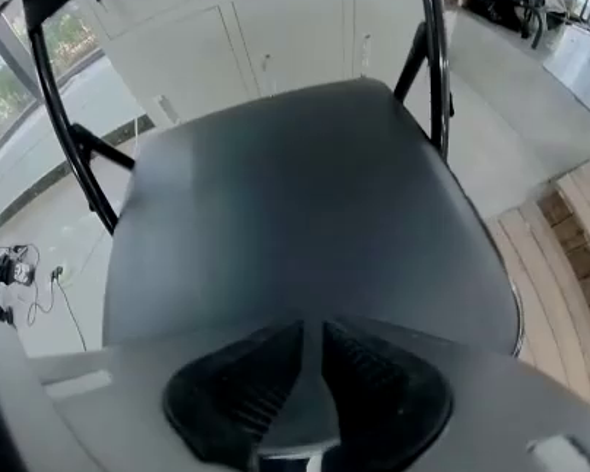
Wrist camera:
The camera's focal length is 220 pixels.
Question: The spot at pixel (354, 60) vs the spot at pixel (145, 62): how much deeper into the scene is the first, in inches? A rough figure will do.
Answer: about 5 inches

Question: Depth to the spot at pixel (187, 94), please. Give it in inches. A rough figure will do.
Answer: about 20 inches

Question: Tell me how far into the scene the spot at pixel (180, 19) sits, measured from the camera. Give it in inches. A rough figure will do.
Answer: about 13 inches

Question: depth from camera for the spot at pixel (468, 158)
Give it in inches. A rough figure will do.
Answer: about 25 inches

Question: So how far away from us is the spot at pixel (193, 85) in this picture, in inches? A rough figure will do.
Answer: about 19 inches

